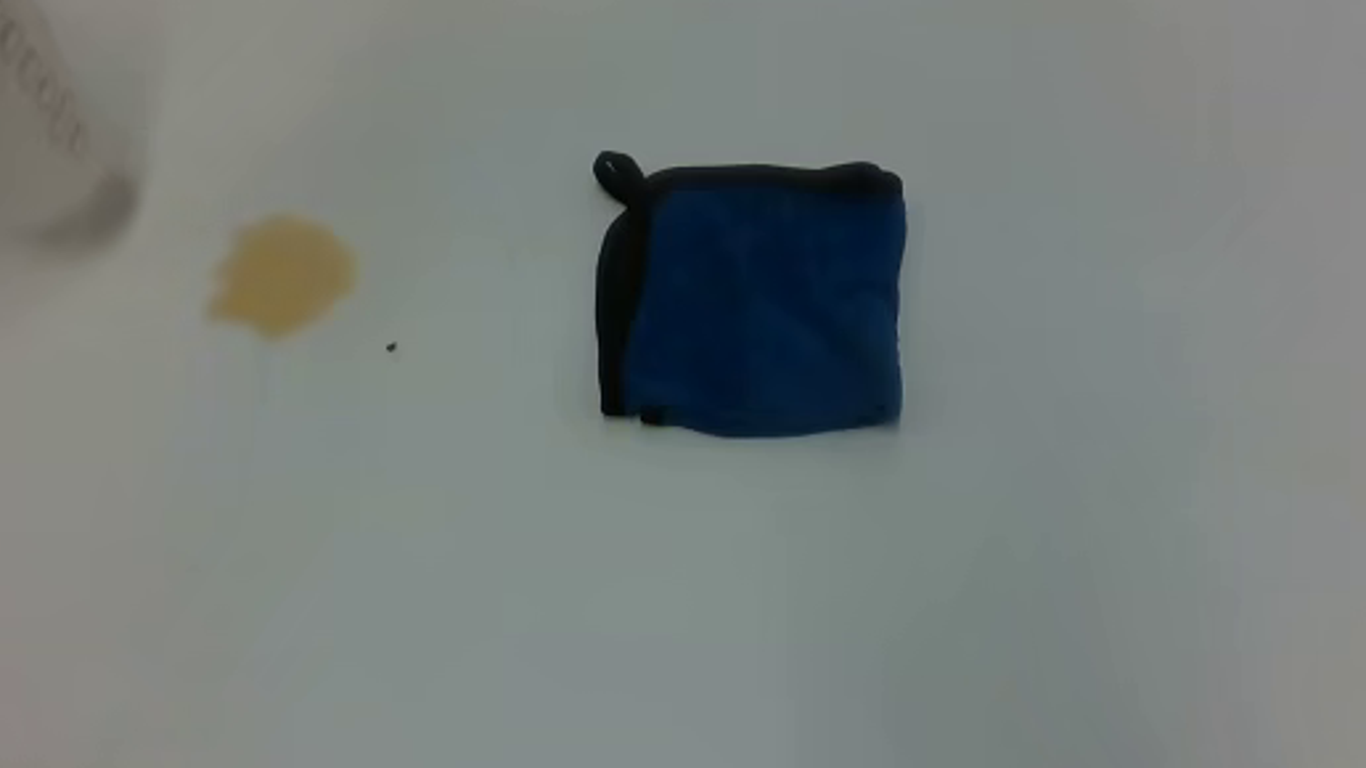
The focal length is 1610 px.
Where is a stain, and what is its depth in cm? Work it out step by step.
Pixel: (287, 271)
Edges: (228, 257), (341, 297)
Apparent size = √((341 - 228)² + (297 - 257)²) = 120 px
Actual size ≈ 4.8 cm
Distance = focal length × actual size / apparent size = 1610 × 4.8 / 120 = 64.4 cm
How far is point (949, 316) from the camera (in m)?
0.58
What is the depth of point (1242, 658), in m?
0.51
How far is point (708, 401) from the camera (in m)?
0.56
